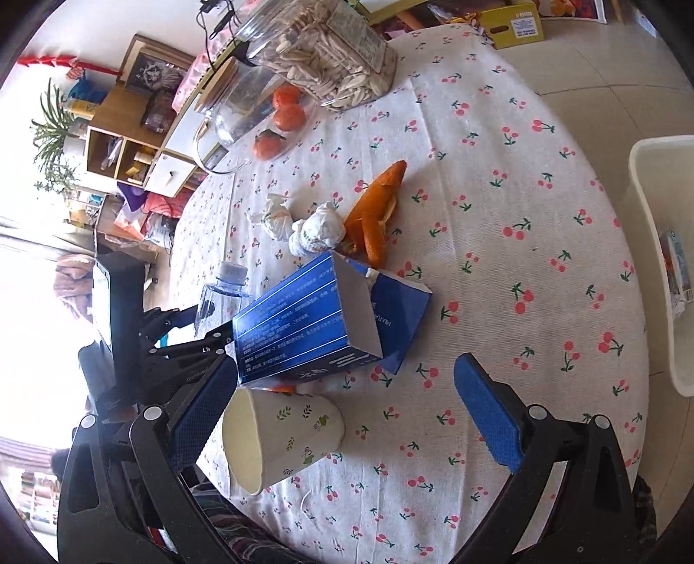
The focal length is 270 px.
point (471, 454) depth from viewpoint: 128 mm
depth of point (417, 506): 138 mm
point (312, 106) camera range: 282 mm
3D distance between point (471, 454) and point (312, 106): 383 mm
estimated depth of point (217, 375): 93 mm
point (535, 146) depth: 131 mm
point (454, 93) depth from viewpoint: 170 mm
estimated depth of point (526, 362): 123 mm
